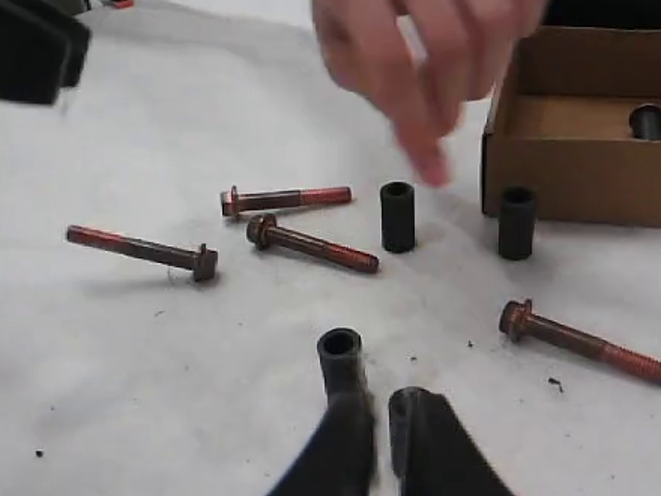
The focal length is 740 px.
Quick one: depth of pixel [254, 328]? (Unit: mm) I'd say 335mm.
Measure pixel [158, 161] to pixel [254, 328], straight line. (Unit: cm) Roughly 17.8cm.
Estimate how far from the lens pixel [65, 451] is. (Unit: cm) It's about 29.1cm away.
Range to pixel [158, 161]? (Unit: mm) I'd estimate 469mm.
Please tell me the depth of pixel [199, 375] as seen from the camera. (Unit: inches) It's about 12.4in away.
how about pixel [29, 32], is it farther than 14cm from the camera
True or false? true
